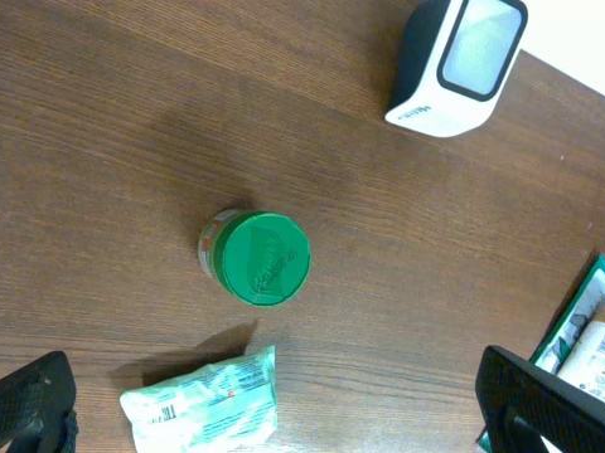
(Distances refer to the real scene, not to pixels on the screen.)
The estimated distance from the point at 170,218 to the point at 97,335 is 108mm.
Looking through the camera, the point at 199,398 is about 324mm away.
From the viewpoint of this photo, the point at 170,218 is 329mm away.
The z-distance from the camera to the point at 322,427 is 406mm.
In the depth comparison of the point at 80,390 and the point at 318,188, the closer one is the point at 80,390.
